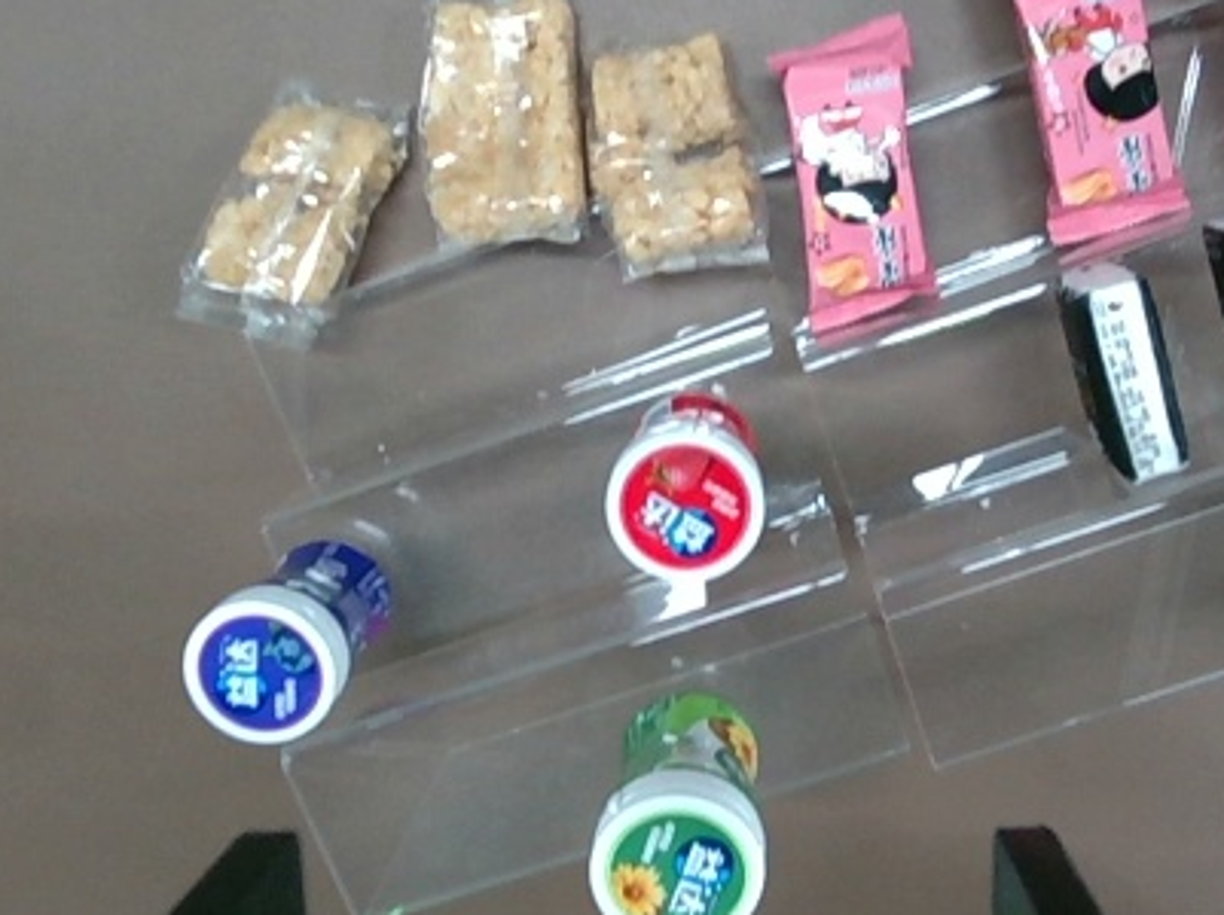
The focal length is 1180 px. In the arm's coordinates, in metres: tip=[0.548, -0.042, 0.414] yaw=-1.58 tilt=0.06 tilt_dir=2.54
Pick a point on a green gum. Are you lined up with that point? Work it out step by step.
Green gum: pixel (676, 852)
Where the gripper would land: (732, 464)
Gap right in the image ≈ -0.017 m
Gap up in the image ≈ -0.111 m
Image right, in the arm's axes = (cos(yaw), sin(yaw)) = (cos(-1.58), sin(-1.58)) = (-0.009, -1.000)
Image up, in the arm's axes = (-sin(yaw), cos(yaw)) = (1.000, -0.009)
Move = gap right × image right + gap up × image up = -0.017 × (-0.009, -1.000) + (-0.111) × (1.000, -0.009) = (-0.111, 0.018) m
New position = tip + move = (0.548, -0.042) + (-0.111, 0.018) = (0.437, -0.024) m
Length of the move = √((-0.111)² + 0.018²) = 0.112 m
Lined up (within 0.02 m)? 0.112 ≥ 0.02, so no
